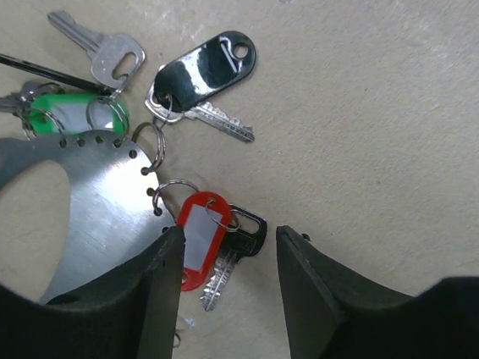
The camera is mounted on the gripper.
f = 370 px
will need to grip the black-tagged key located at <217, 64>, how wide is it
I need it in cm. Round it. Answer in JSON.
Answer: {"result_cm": 2}
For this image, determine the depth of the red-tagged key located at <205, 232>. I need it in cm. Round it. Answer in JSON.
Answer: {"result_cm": 17}
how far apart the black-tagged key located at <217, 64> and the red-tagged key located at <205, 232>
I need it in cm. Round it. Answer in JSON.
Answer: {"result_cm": 7}
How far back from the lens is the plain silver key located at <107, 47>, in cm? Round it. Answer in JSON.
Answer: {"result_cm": 17}
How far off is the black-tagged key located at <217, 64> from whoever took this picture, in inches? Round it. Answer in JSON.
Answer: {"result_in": 6}
